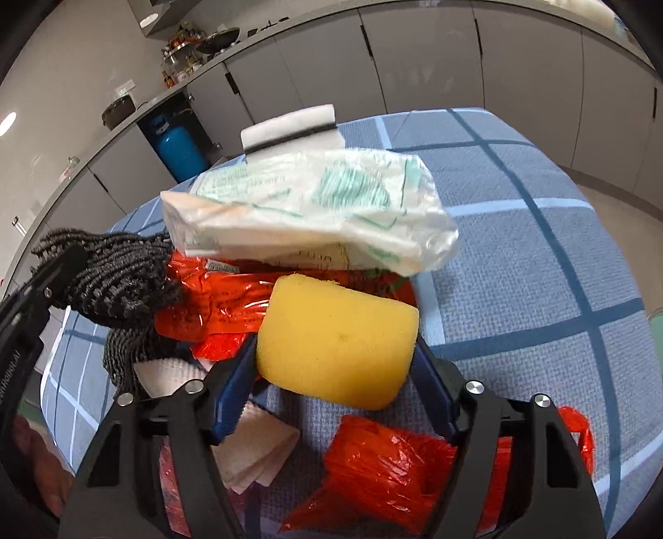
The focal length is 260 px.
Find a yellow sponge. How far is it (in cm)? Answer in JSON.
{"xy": [336, 340], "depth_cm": 10.4}
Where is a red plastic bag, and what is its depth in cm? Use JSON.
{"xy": [216, 299], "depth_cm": 14.0}
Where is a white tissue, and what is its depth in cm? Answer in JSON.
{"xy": [253, 452], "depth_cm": 9.6}
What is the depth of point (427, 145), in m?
0.236
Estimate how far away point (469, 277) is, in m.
0.141
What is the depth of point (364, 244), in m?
0.085
